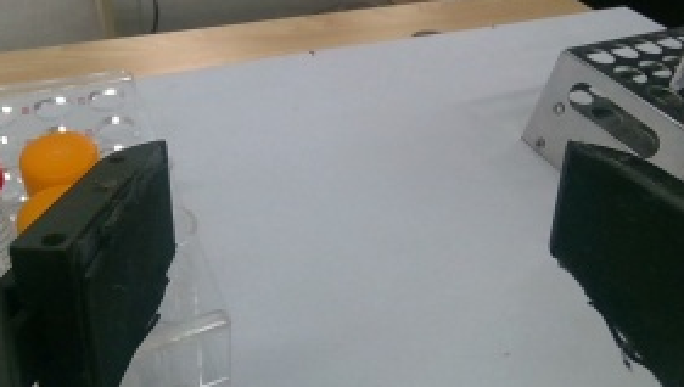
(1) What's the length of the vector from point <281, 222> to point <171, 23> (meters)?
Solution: 1.68
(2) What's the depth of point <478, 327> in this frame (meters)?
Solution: 0.27
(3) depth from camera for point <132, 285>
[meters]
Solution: 0.08
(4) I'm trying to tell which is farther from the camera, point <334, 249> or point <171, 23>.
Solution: point <171, 23>
